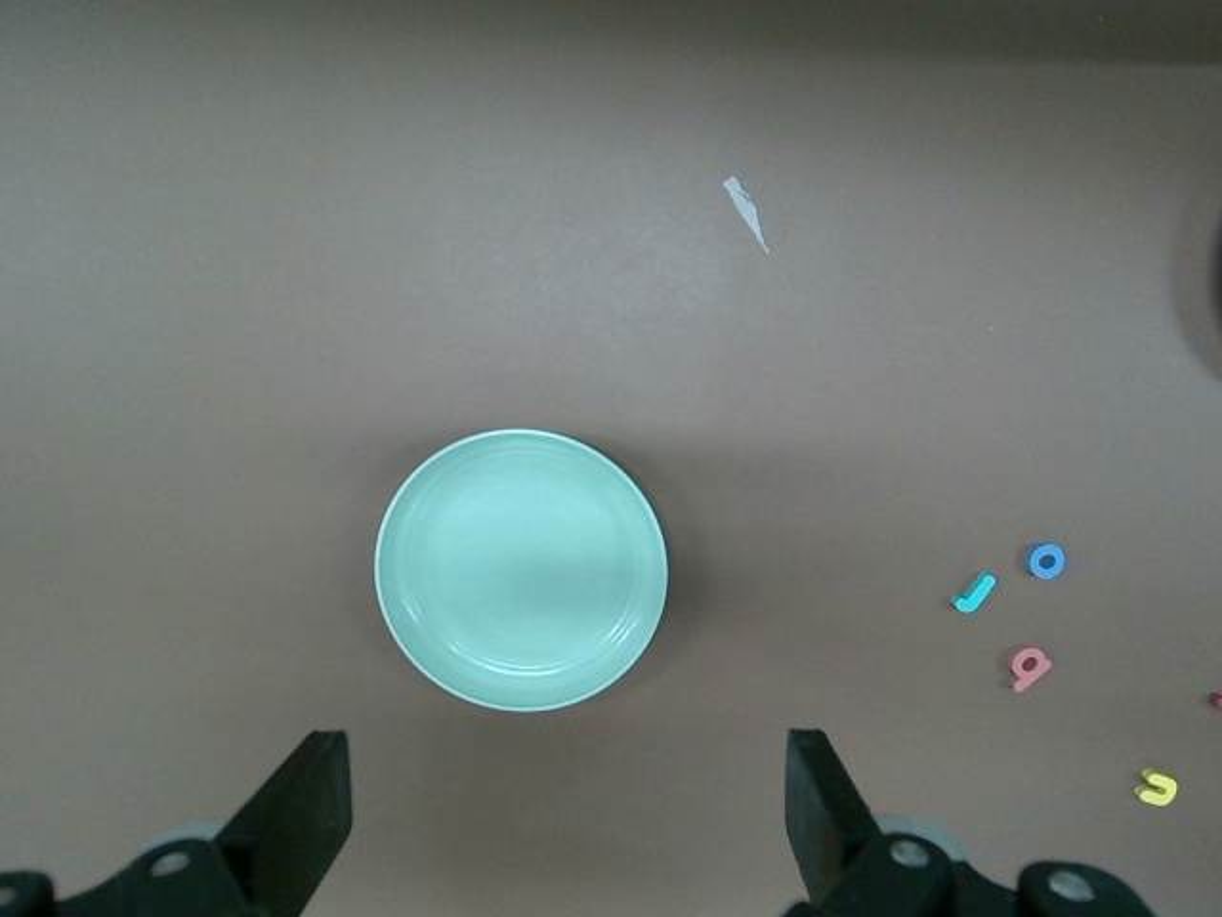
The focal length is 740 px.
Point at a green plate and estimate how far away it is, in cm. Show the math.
Pixel: (520, 562)
Endpoints: (375, 570), (667, 570)
Apparent span = 667 - 375 = 292 px
Physical span ≈ 19.8 cm
Depth = focal length * physical span / apparent span = 740 * 19.8 / 292 = 50.2 cm
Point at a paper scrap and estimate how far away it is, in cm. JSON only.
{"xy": [732, 182], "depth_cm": 48.3}
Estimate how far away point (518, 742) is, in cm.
54.7
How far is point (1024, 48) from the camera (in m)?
0.47
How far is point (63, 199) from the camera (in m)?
0.49
